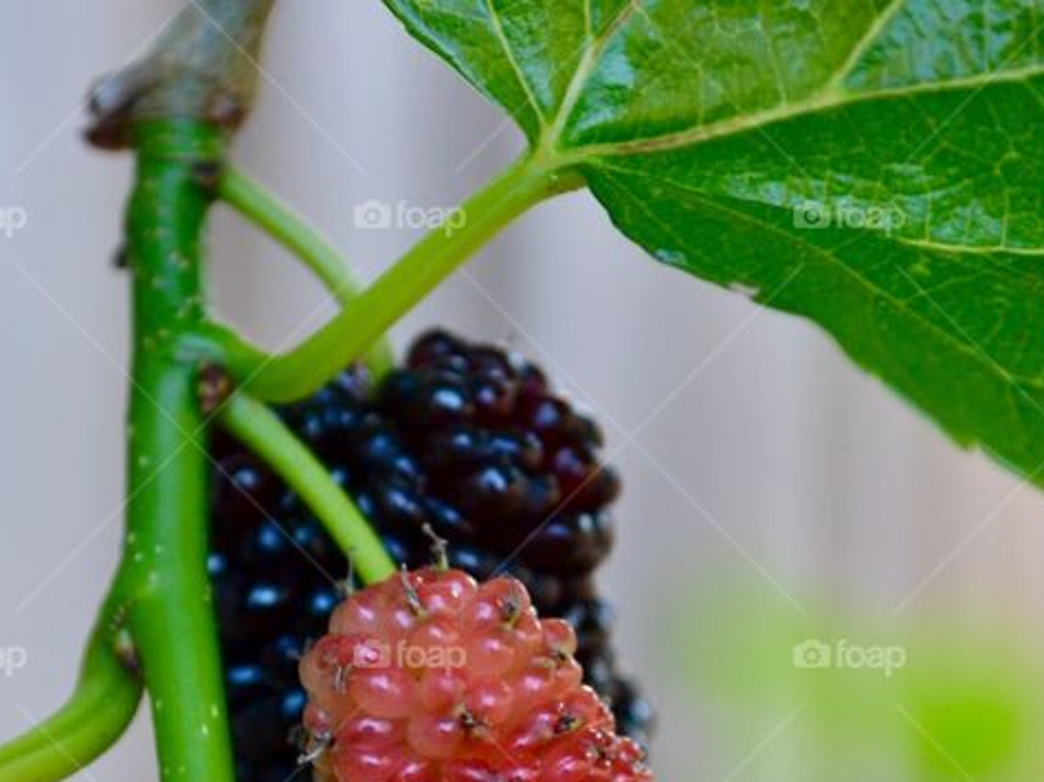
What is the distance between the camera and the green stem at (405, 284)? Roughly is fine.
about 0.11 meters

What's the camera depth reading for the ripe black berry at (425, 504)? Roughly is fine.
about 0.13 meters

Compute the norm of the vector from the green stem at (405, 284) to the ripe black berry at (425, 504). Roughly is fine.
about 0.02 meters

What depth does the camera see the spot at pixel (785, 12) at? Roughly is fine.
about 0.12 meters

